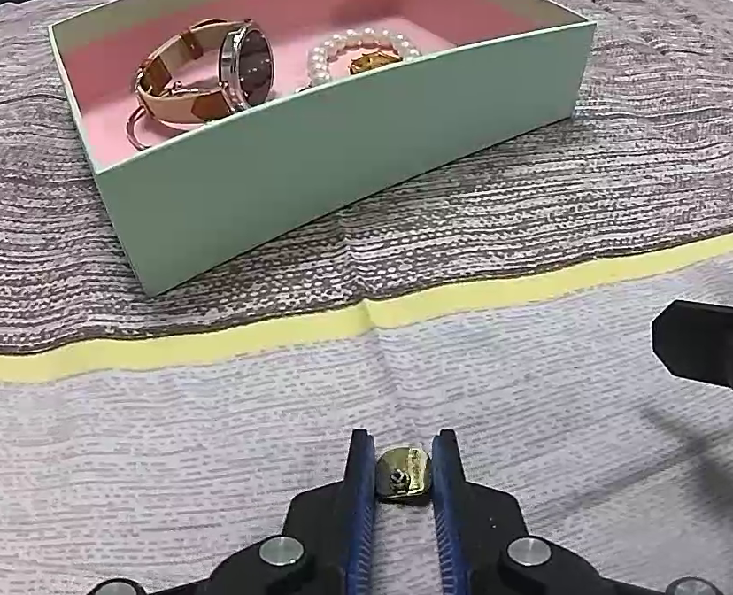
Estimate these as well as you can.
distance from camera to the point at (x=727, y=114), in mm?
The depth is 242 mm.
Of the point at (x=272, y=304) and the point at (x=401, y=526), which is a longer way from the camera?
The point at (x=272, y=304) is more distant.
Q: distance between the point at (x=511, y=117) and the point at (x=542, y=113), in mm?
21 mm or so.
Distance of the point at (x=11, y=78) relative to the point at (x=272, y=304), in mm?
Roughly 237 mm in a straight line.
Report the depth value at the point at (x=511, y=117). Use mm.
Looks like 203 mm.
